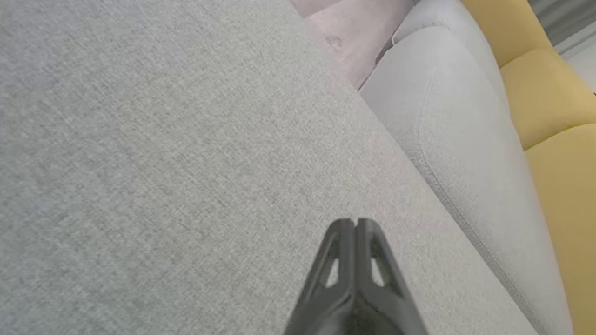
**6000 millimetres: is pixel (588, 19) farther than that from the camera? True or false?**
false

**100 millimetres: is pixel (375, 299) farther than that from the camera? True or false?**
false

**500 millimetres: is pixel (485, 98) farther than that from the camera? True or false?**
true

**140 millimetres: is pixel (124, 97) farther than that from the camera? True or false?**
true

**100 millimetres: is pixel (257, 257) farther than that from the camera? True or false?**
true

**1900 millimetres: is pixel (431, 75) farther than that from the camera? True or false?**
false

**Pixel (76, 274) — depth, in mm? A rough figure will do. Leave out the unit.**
134

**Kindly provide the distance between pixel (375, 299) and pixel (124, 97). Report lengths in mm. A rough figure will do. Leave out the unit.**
146

